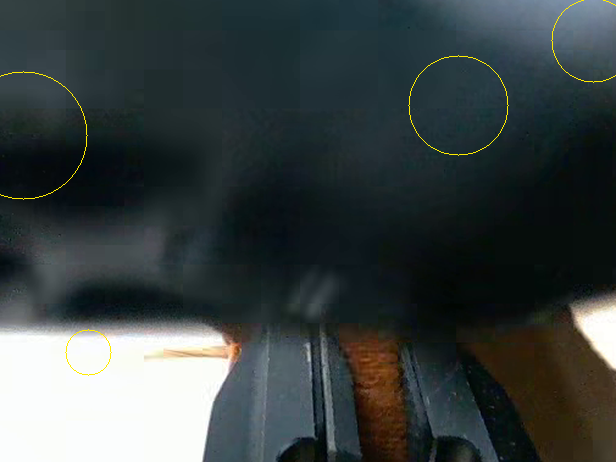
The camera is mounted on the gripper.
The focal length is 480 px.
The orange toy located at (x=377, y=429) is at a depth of 0.064 m.
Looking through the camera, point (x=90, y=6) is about 0.069 m away.
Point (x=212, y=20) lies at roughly 0.068 m from the camera.
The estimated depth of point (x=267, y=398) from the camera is 0.060 m.
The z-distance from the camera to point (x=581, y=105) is 0.066 m.
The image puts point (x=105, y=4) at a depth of 0.069 m.
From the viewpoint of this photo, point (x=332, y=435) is 0.061 m away.
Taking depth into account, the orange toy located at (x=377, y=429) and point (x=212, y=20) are 0.061 m apart.
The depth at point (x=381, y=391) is 0.066 m.
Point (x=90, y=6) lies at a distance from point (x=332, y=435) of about 0.069 m.
